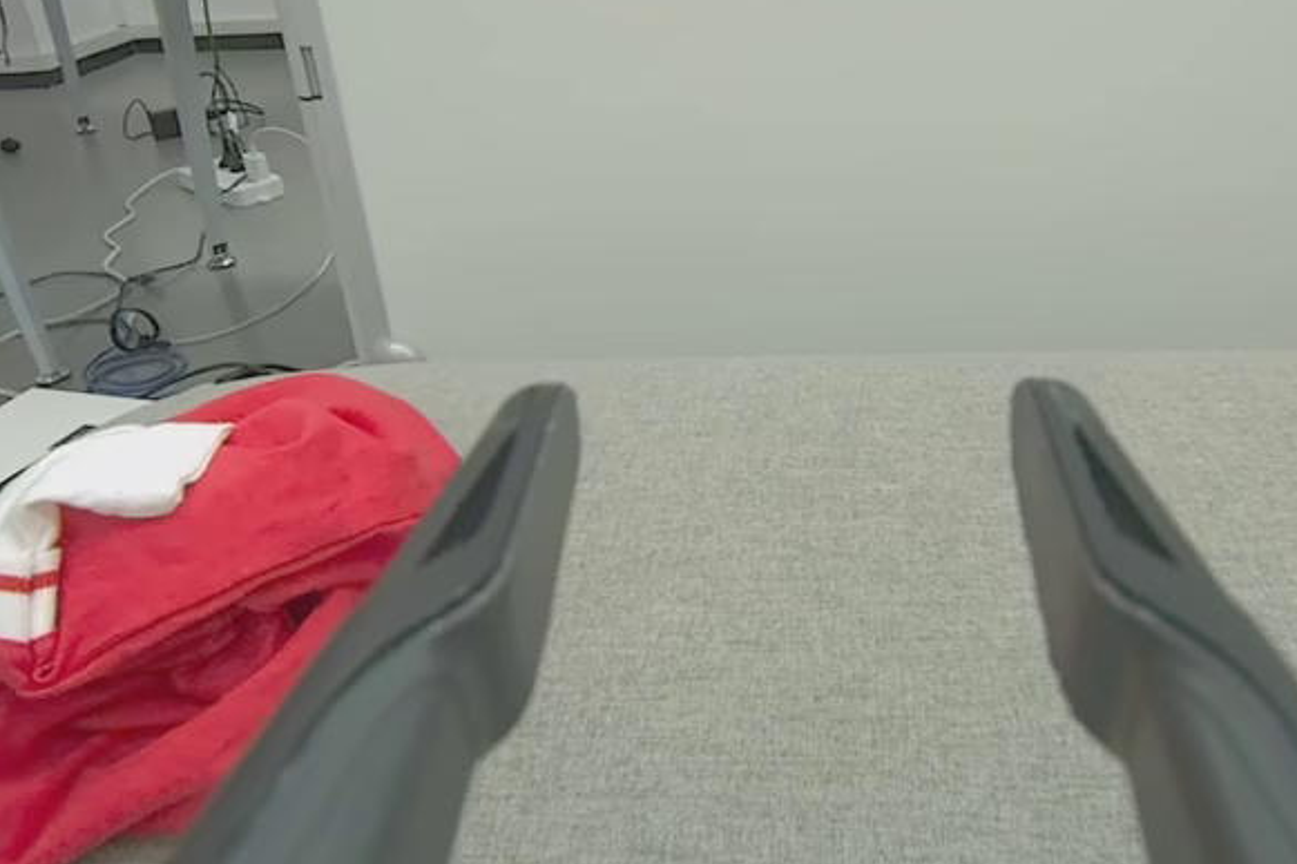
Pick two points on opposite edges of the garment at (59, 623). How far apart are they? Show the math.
Actual size ≈ 9.0 cm
Edges: (7, 479), (136, 836)
Size in the image = √((136 - 7)² + (836 - 479)²) = 380 px
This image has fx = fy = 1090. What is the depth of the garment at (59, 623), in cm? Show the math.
Depth = focal length × actual size / size in the image = 1090 × 9.0 / 380 = 25.8 cm
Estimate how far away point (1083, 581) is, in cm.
8.2
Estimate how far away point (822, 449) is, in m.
0.402
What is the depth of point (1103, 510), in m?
0.087
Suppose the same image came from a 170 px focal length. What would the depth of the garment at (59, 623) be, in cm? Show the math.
Depth = focal length × actual size / size in the image = 170 × 9.0 / 380 = 4.0 cm
